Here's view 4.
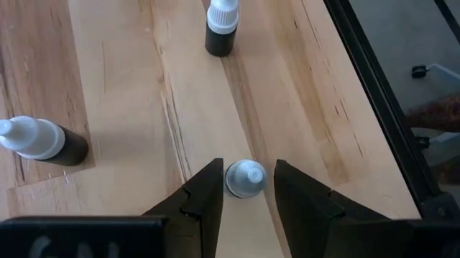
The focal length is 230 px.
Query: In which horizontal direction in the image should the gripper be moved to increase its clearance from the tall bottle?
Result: right
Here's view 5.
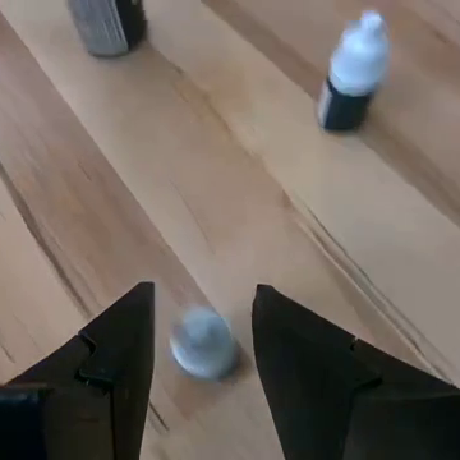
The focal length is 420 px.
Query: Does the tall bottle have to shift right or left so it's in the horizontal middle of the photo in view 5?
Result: left
